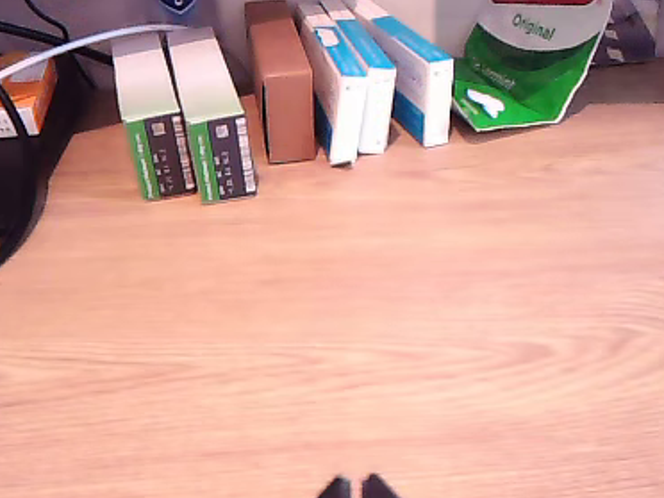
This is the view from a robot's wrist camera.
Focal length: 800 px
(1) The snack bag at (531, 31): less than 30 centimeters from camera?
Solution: No.
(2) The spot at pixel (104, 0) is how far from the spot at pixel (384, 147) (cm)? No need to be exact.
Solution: Around 23 centimeters.
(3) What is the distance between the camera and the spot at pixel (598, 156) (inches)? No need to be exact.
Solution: Close to 19 inches.
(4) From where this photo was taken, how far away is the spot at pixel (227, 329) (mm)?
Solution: 360 millimeters from the camera.
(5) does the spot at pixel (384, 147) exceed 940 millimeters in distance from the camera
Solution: No.
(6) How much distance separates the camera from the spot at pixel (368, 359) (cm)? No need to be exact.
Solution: Maybe 34 centimeters.
